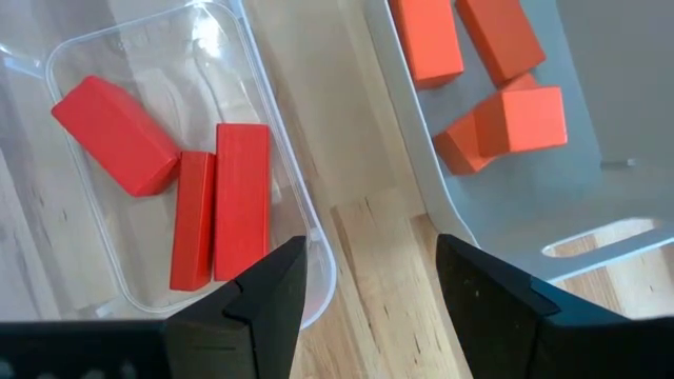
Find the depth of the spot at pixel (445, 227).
Maybe 18.8 cm.
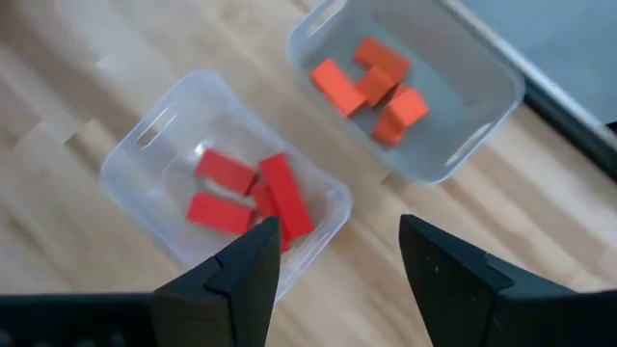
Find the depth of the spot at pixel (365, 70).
Maybe 36.4 cm.
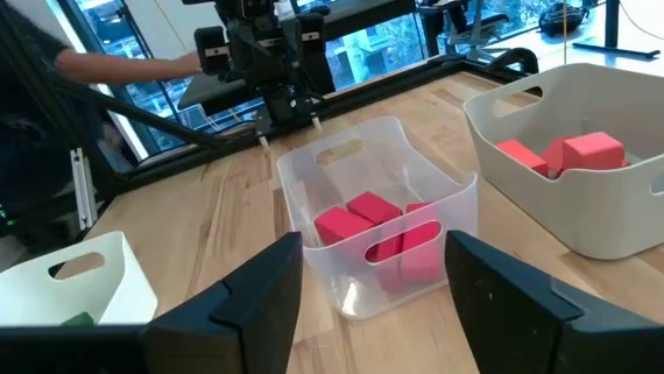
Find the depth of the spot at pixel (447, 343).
Maybe 25.1 cm.
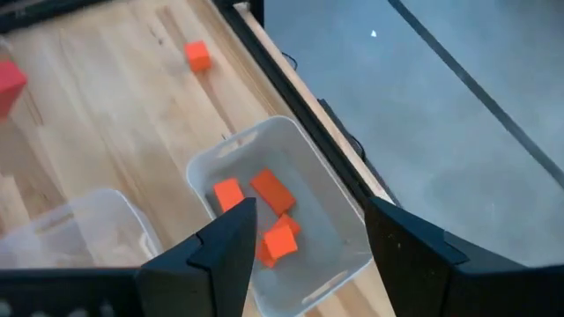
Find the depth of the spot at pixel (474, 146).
Maybe 147.3 cm.
